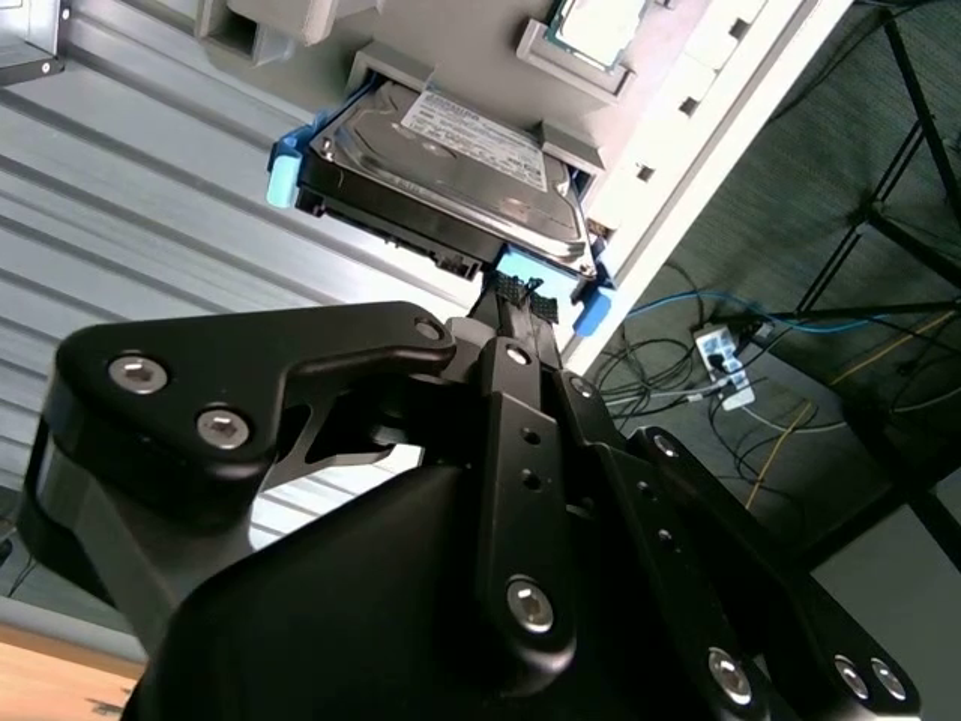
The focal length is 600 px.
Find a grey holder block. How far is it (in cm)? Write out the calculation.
Pixel: (605, 86)
Opposite edges: (523, 37), (627, 92)
Size in the image = √((627 - 523)² + (92 - 37)²) = 118 px
Actual size ≈ 5.6 cm
Depth = focal length · actual size / size in the image = 600 · 5.6 / 118 = 28.5 cm
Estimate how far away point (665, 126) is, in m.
0.314
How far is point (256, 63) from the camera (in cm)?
26.4
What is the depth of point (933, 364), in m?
1.307
